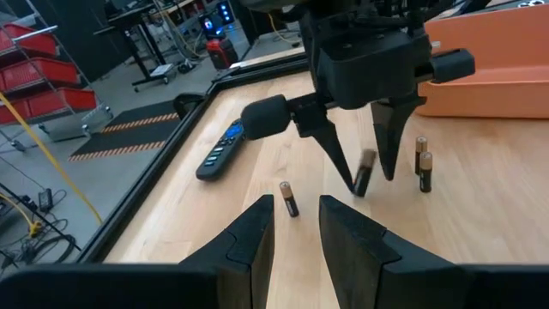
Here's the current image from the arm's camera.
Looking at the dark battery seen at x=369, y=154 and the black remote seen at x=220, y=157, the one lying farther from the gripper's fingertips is the black remote.
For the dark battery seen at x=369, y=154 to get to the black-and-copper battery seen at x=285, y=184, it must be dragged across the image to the left.
